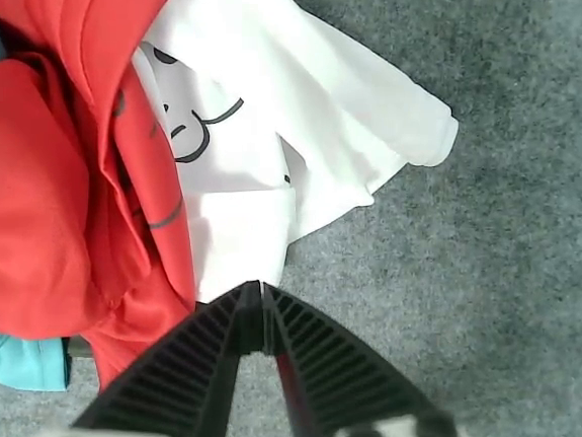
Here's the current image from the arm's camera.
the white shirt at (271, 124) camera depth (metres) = 0.194
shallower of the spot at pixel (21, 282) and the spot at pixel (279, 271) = spot at pixel (21, 282)
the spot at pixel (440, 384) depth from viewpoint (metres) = 0.256
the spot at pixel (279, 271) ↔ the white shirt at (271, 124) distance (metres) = 0.064
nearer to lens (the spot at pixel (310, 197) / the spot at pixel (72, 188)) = spot at pixel (72, 188)
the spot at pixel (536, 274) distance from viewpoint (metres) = 0.242
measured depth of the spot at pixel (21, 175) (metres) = 0.142
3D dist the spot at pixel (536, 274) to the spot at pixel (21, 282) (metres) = 0.236
